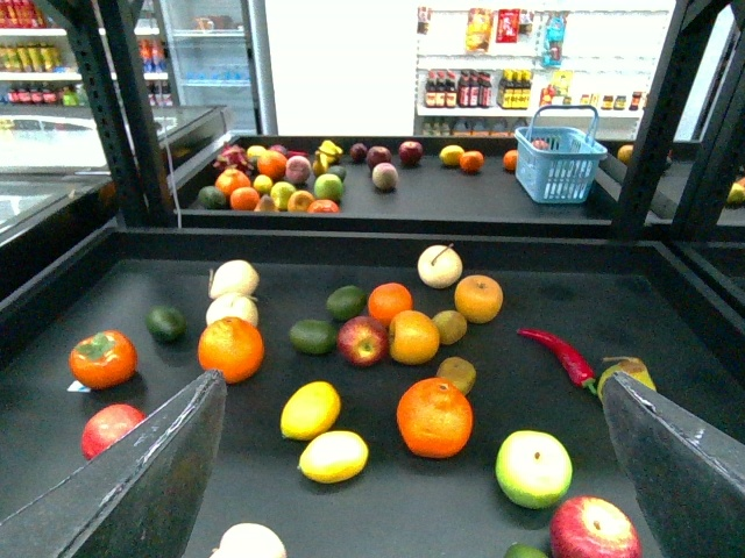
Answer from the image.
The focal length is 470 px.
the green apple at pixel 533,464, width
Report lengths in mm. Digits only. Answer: 81
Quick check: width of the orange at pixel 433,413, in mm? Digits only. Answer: 94
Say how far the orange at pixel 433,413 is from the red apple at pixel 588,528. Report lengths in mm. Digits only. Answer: 195
